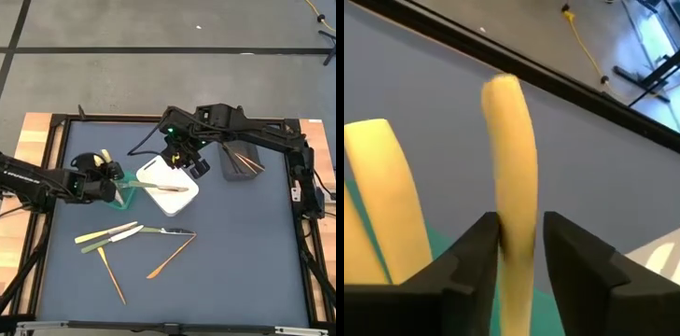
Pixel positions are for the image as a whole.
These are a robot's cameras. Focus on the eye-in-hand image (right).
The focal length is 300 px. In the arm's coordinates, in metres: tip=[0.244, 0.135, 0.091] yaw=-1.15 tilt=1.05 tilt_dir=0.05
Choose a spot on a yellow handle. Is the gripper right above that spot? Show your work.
Yellow handle: pixel (510, 160)
Where the gripper would land: (421, 283)
Gap right in the picture: about -0.018 m (measured parallel to the ground, though from here the point appears right of the landing spot)
Gap up in the picture: about 0.009 m
Picture right, in the arm's axes = (cos(yaw), sin(yaw)) = (cos(-1.15), sin(-1.15)) = (0.408, -0.913)
Picture up, in the arm's axes = (-sin(yaw), cos(yaw)) = (0.913, 0.408)
Move = gap right * picture right + gap up * picture up = -0.018 * (0.408, -0.913) + 0.009 * (0.913, 0.408) = (0.001, 0.020) m
New position = tip + move = (0.244, 0.135) + (0.001, 0.020) = (0.245, 0.155) m
Distance to move = sqrt(0.001^2 + 0.020^2) = 0.02002 m
Lined up (within 0.02 m)? 0.02002 >= 0.02, so no
